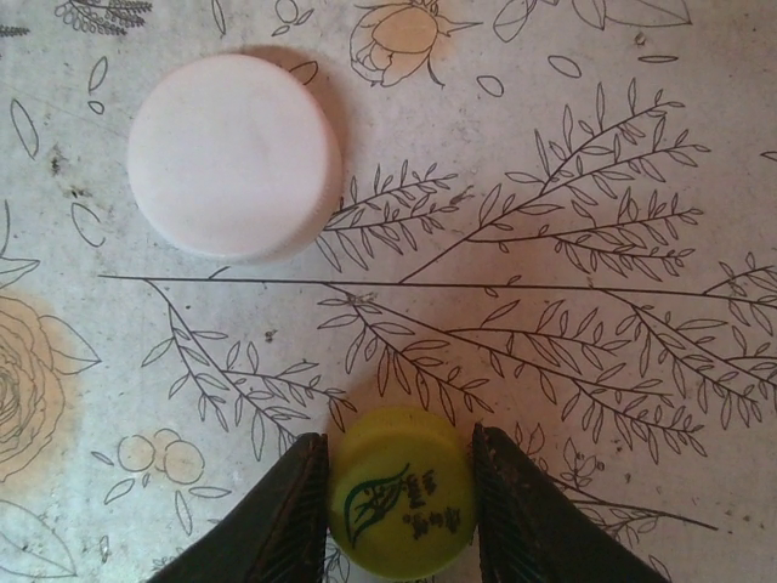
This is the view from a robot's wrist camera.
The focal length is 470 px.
Input: Say the depth of the yellow-green cap at [400, 509].
Output: 0.087 m
Input: Determine whether the white cap at [233, 154] is wider than 0.022 m.
Output: yes
Input: Can you measure the worktop at [582, 145] to the yellow-green cap at [400, 509]?
Output: 0.080 m
Input: Estimate how far from the lens the worktop at [582, 145] is.
Output: 0.096 m
